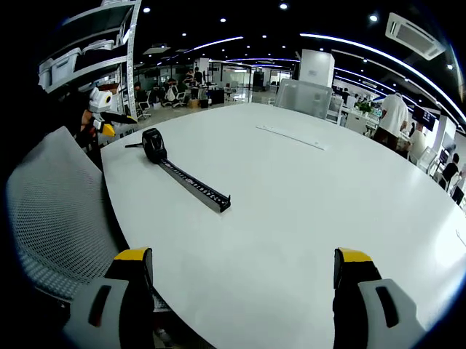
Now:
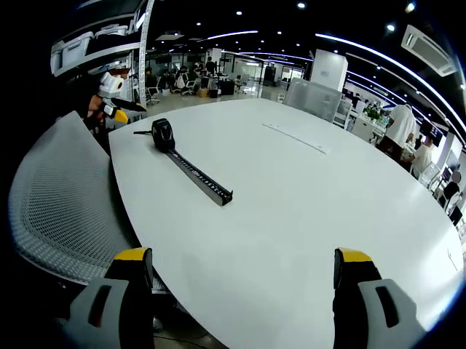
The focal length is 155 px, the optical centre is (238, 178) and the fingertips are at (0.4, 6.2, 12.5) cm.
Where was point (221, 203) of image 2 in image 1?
[219, 210]
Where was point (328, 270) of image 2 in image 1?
[330, 268]
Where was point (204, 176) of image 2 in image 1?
[199, 183]
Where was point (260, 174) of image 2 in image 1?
[257, 176]
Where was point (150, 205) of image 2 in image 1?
[143, 217]
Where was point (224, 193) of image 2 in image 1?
[221, 199]
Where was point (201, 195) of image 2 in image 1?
[197, 204]
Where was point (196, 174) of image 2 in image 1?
[190, 182]
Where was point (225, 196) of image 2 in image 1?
[222, 202]
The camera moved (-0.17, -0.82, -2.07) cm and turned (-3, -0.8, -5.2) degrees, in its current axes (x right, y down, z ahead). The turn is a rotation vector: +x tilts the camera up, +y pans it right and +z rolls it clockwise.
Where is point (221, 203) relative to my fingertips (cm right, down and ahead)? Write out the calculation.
Match in image 1: (219, 210)
Lens distortion: small
With the camera's turn undone = (219, 210) rotated by (3, 0.8, 5.2) degrees = (219, 200)
Shift in y = 200 - 203 = -3 px, too small to triangulate
Depth by eye ~ 27.7 cm
Right of the camera ~ -3.2 cm
Down from the camera ~ 4.5 cm
From the fingertips = (right, down, depth) - fingertips = (-3.2, 4.5, 27.7) - (0.4, 6.2, 12.5) = (-3.6, -1.7, 15.2) cm
Between the fingers? no
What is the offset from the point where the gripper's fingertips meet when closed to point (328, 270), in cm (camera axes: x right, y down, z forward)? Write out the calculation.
Match in image 1: (330, 268)
Lens distortion: too large to triangulate
Depth by eye ~ 18.9 cm
Right of the camera ~ 14.6 cm
Down from the camera ~ 15.1 cm
From the fingertips = (right, down, depth) - fingertips = (14.6, 15.1, 18.9) - (0.4, 6.2, 12.5) = (14.2, 8.9, 6.4) cm
Between the fingers? no
